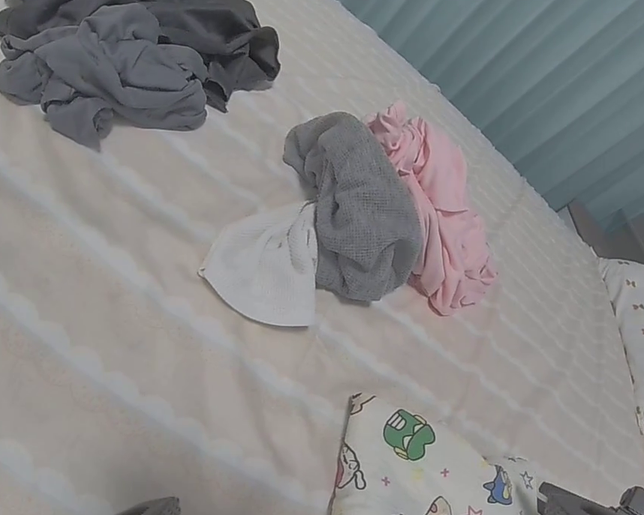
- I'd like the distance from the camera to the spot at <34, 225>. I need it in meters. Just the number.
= 0.264
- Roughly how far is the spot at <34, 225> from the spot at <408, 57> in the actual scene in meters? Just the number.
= 1.449
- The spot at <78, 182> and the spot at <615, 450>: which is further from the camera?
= spot at <615, 450>
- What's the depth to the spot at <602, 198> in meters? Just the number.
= 1.491
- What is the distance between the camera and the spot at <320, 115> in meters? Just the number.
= 0.601
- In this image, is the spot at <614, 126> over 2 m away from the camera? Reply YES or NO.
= NO.
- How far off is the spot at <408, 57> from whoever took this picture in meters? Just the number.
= 1.390
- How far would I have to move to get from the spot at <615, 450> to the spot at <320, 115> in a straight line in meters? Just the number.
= 0.859
